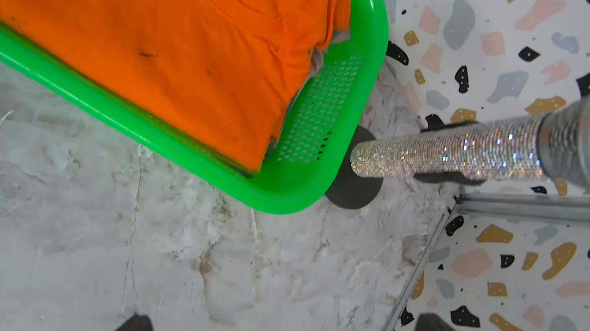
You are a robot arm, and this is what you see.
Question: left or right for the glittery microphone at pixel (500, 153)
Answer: Right, that's it.

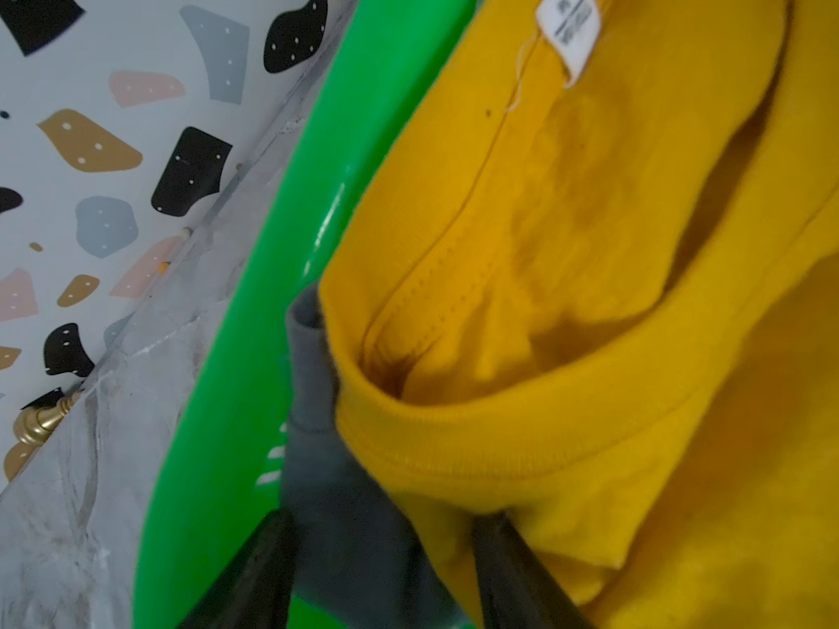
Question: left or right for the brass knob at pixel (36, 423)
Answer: Left, that's it.

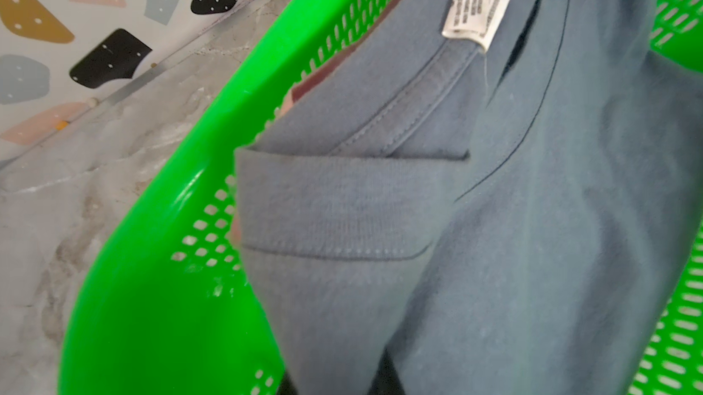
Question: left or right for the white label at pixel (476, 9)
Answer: Right, that's it.

